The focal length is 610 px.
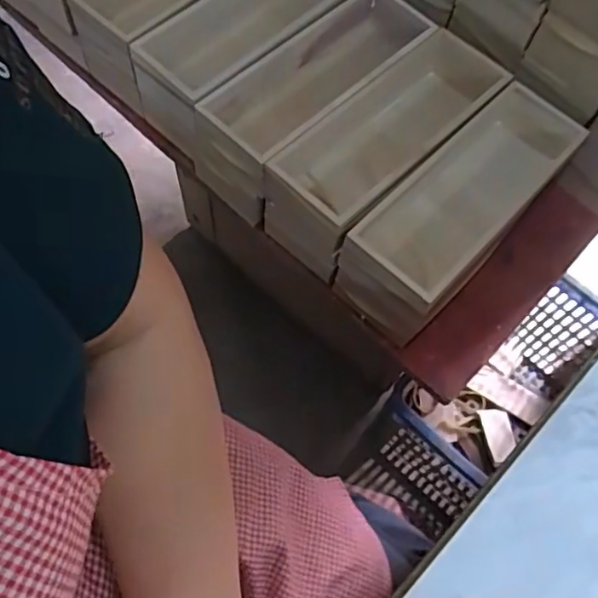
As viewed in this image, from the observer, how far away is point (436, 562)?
353mm

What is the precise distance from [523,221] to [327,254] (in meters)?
0.273

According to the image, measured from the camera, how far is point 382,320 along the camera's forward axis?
25.02 inches

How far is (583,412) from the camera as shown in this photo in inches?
15.59

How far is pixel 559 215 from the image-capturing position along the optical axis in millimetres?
739

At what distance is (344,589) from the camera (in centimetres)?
45.9

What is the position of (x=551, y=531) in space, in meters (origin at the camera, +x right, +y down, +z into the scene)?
(0.151, 0.139, 0.362)

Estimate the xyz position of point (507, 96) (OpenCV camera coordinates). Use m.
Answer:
(0.232, -0.226, 0.675)

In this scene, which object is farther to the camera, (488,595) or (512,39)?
(512,39)

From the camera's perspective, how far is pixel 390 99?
2.271ft

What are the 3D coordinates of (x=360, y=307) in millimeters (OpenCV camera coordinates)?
(67, 9, 655)

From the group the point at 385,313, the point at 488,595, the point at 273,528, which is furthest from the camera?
the point at 385,313

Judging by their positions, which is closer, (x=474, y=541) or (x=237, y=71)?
(x=474, y=541)

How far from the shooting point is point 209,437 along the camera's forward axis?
11.65 inches

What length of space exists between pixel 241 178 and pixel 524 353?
71.1 cm

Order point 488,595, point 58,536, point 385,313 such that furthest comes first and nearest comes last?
point 385,313 > point 488,595 > point 58,536

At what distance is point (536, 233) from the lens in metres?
0.733

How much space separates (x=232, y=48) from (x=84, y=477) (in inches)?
26.44

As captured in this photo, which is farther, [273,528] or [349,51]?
[349,51]

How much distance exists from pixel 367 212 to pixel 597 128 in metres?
0.300

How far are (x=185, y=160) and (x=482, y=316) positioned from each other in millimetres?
404

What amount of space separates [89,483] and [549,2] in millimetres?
648

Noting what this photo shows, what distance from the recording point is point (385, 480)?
1.029 meters
